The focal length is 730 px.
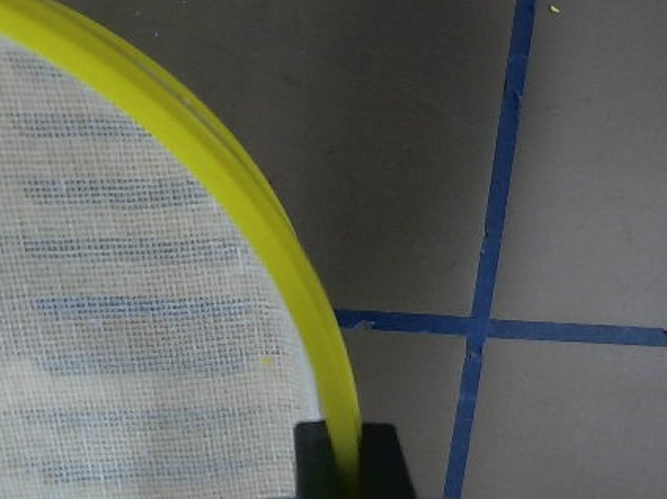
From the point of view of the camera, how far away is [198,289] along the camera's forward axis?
0.16m

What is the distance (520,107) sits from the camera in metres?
0.36

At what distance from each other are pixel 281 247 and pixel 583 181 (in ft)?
0.91

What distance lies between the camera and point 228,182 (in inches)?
5.00

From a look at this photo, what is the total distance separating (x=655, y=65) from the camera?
0.36m

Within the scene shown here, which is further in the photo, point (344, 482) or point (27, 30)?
point (344, 482)

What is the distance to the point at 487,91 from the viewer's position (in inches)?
13.85

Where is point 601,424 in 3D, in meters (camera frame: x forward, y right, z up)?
(0.408, 0.144, -0.094)

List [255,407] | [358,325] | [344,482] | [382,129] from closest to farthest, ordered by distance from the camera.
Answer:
[344,482] < [255,407] < [382,129] < [358,325]

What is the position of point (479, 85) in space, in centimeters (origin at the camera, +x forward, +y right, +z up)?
(35.0, 7.0, 7.9)

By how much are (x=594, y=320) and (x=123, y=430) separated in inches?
11.32

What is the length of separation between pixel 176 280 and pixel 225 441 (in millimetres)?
41

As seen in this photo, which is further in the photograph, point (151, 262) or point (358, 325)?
point (358, 325)

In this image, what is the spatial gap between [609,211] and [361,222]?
12.7cm

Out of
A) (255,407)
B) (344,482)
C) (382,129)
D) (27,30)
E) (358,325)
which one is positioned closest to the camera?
(27,30)

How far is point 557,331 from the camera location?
390mm

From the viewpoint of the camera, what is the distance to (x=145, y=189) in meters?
0.15

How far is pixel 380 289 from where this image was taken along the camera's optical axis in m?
0.37

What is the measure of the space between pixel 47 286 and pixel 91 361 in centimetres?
2.0

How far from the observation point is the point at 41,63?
14.4cm

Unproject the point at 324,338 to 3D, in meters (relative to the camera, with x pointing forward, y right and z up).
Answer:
(0.137, -0.002, -0.016)

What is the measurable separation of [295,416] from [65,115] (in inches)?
3.31

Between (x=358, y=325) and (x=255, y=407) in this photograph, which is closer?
(x=255, y=407)
